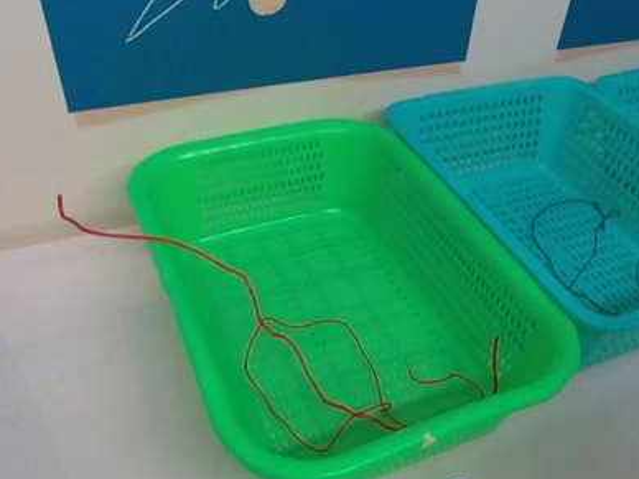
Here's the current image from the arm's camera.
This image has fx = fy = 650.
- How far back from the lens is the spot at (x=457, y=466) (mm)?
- Approximately 470 millimetres.
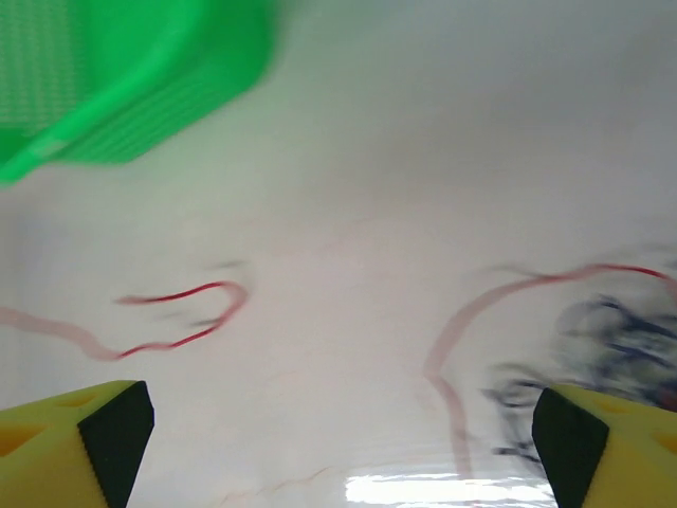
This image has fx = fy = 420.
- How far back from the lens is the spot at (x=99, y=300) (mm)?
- Approximately 377 millimetres.
